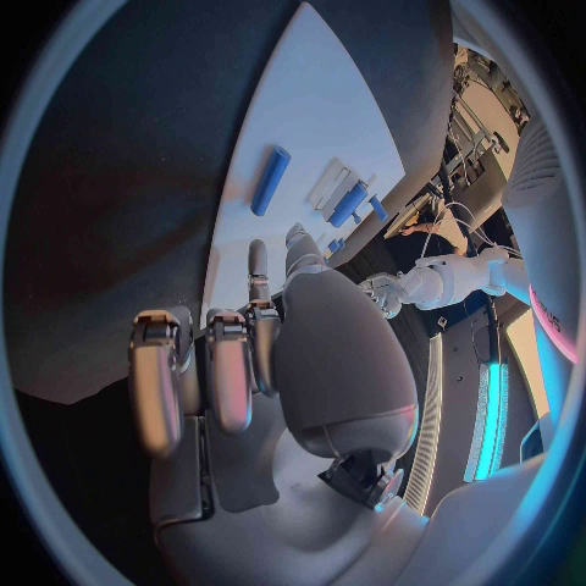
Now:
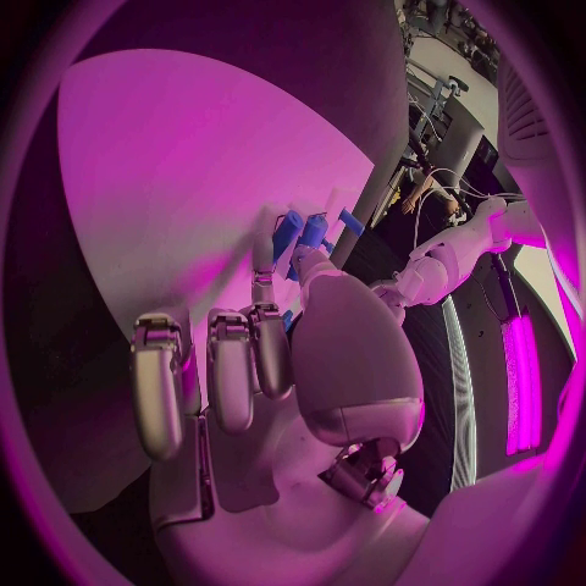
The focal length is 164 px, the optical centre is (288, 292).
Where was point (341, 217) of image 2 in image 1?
[371, 201]
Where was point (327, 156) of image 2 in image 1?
[379, 147]
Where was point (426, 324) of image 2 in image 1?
[412, 349]
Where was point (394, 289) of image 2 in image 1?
[396, 284]
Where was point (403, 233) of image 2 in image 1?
[411, 253]
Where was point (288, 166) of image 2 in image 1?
[358, 140]
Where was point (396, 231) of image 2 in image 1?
[405, 252]
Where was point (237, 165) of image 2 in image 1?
[338, 121]
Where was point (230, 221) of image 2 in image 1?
[319, 151]
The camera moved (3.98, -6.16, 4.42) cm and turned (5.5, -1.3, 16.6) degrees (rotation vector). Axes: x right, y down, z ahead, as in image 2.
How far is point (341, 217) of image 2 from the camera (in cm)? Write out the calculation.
Match in image 1: (371, 201)
Lens distortion: too large to triangulate
Depth ≈ 24.4 cm
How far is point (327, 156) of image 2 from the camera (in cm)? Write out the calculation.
Match in image 1: (379, 147)
Lens distortion: too large to triangulate
Depth ≈ 13.7 cm
